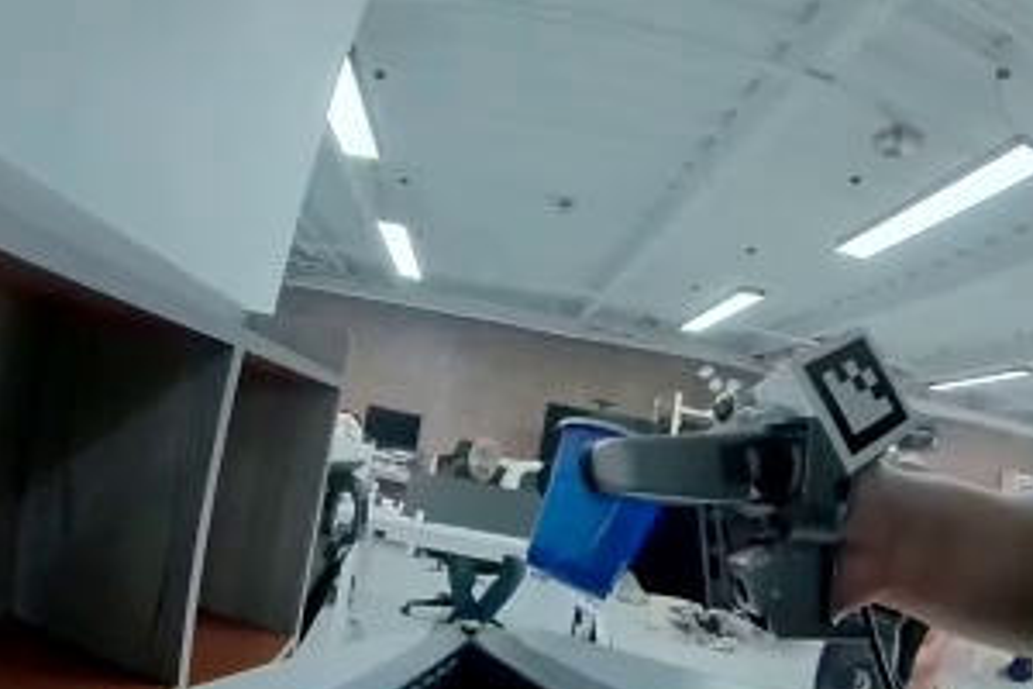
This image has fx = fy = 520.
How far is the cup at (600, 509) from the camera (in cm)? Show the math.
Actual size ≈ 5.8 cm
Endpoints: (541, 494), (655, 524)
Size in pixels = √((655 - 541)² + (524 - 494)²) = 118 px
Distance from the camera = focal length × actual size / size in pixels = 520 × 5.8 / 118 = 25.6 cm
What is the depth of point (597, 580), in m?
0.245
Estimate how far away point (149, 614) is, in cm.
26.1
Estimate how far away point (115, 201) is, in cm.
31.3
